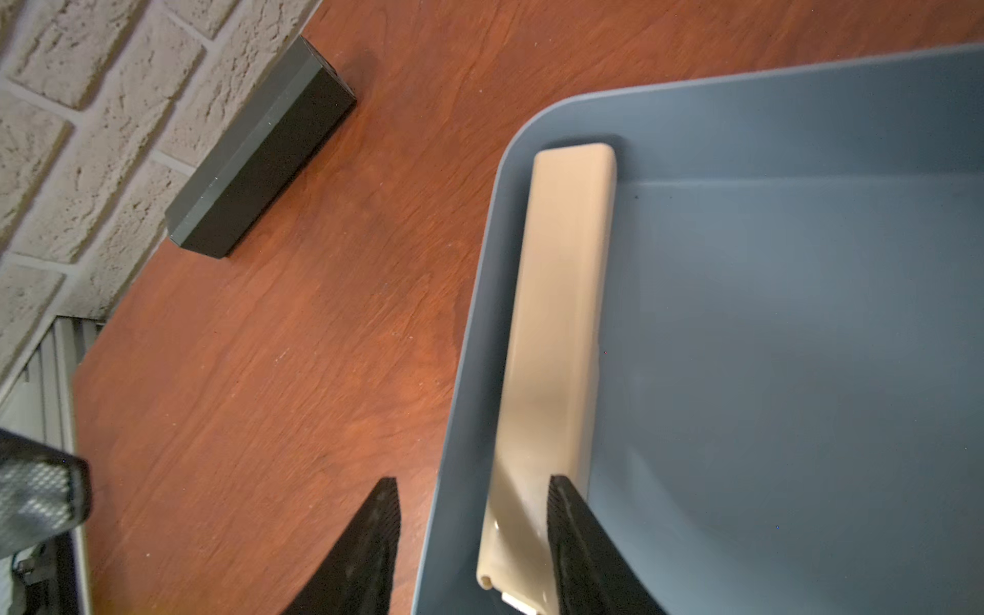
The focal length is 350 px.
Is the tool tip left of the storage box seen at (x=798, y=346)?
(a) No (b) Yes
b
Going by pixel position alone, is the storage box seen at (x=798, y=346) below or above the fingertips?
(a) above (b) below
a
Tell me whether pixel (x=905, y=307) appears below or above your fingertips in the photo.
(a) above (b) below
a
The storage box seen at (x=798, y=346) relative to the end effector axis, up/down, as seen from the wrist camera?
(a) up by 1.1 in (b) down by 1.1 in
a
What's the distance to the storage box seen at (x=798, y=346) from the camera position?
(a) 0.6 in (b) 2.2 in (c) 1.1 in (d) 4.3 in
d
